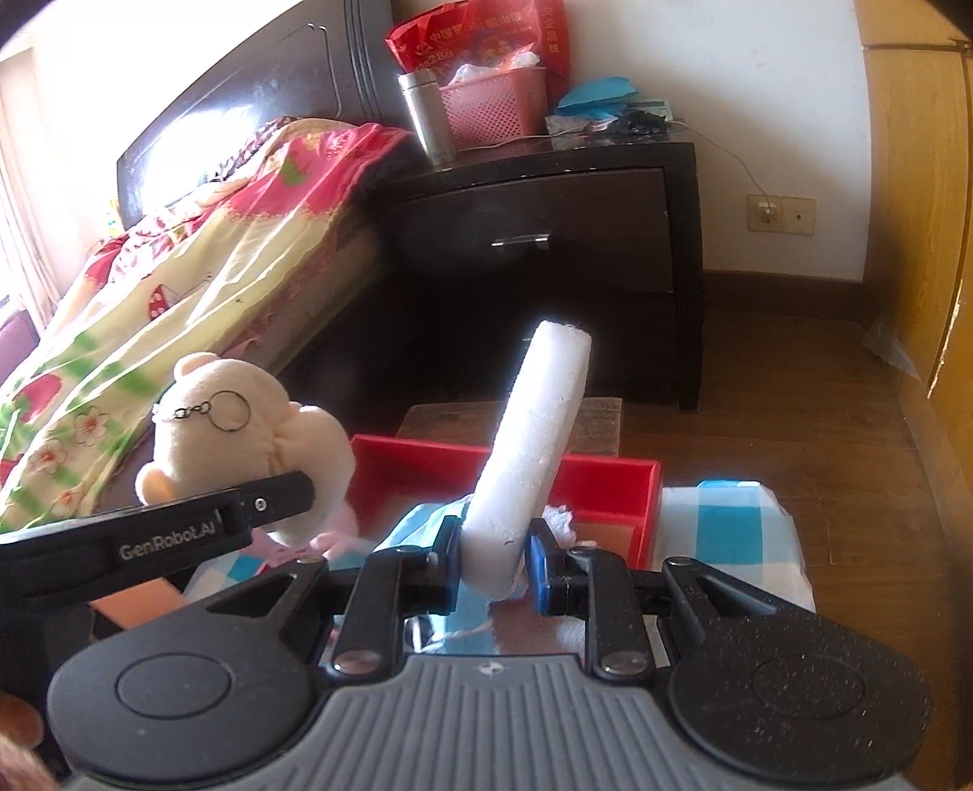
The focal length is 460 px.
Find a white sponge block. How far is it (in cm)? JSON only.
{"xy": [511, 493], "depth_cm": 12.2}
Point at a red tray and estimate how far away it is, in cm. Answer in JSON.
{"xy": [613, 498], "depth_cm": 34.5}
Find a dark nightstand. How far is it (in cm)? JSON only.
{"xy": [582, 232], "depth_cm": 62.5}
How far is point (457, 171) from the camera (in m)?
0.632
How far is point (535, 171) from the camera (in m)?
0.592
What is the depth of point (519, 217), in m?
0.646
